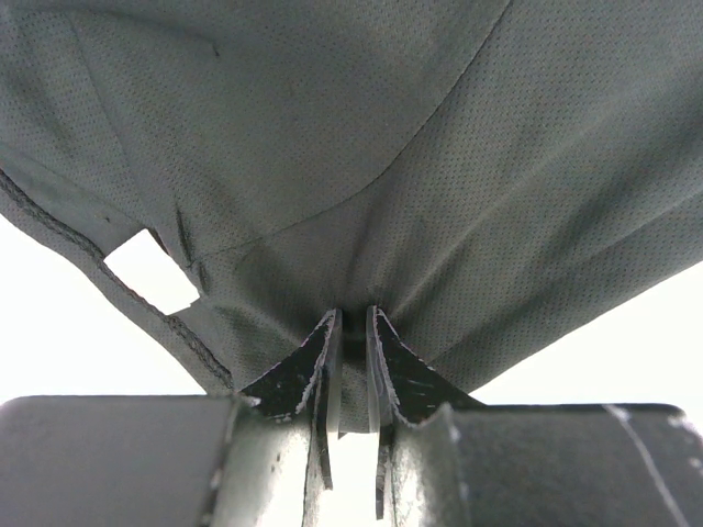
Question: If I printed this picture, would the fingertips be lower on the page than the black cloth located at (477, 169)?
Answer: yep

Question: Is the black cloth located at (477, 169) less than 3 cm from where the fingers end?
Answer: nope

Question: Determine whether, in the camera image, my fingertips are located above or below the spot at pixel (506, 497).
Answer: above

